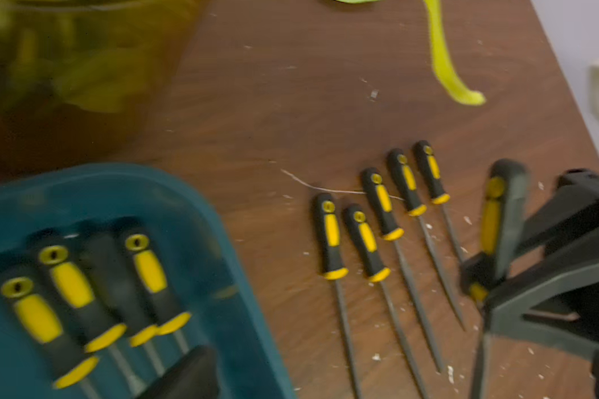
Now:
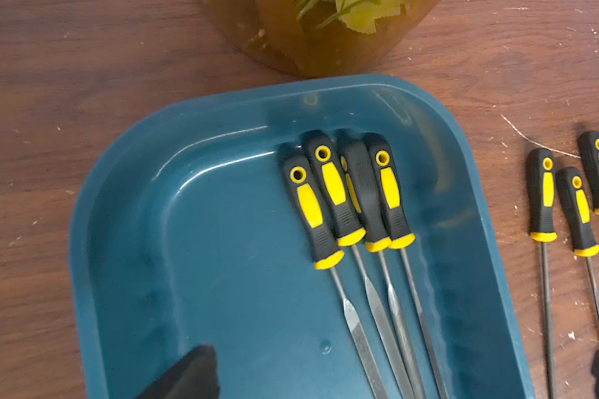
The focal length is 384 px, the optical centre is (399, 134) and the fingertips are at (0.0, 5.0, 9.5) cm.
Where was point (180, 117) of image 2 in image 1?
out of view
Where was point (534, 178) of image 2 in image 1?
[319, 222]
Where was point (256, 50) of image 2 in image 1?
out of view
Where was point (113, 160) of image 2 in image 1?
out of view
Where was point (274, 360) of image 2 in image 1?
out of view
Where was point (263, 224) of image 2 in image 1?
out of view
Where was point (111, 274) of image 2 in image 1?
out of view
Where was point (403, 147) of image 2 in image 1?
[163, 226]
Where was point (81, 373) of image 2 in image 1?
out of view
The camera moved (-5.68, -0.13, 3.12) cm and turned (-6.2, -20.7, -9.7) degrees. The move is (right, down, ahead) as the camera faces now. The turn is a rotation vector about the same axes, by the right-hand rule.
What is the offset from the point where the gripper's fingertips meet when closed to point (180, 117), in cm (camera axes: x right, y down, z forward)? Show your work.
In image 1: out of view, so can't triangulate
Depth ≈ 15.3 cm
Right of the camera = (x − centre x) × depth ÷ focal length = (180 − 399) × 15.3 ÷ 384 = -8.7 cm
Down from the camera = (y − centre y) × depth ÷ focal length = (117 − 134) × 15.3 ÷ 384 = -0.7 cm
From the fingertips = (right, down, depth) − fingertips = (-8.7, -0.7, 15.3) − (0.0, 5.0, 9.5) = (-8.7, -5.7, 5.8) cm
If I closed now, would that point be between the fingertips? no
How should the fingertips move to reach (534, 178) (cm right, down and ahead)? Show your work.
In image 1: (319, 222)
Lens distortion: small
Without the rotation = (319, 222) rotated by (6.2, 20.7, 9.7) degrees = (449, 175)
Parallax in x = 449 − 534 = -85 px
Pixels from centre = 449 − 399 = 50 px
Depth = (focal length × move right − pixels from centre × move ahead) ÷ parallax = (384 × (-5.68) − 50 × 3.12) ÷ (-85) = (-2181.12 − 156) ÷ (-85) = -2337.12 ÷ (-85) = 27.5 cm
Right of the camera ≈ 9.7 cm
Down from the camera ≈ 2.9 cm
From the fingertips = (right, down, depth) − fingertips = (9.7, 2.9, 27.5) − (0.0, 5.0, 9.5) = (9.7, -2.1, 18.0) cm
If I closed now, would that point be between the fingertips? no
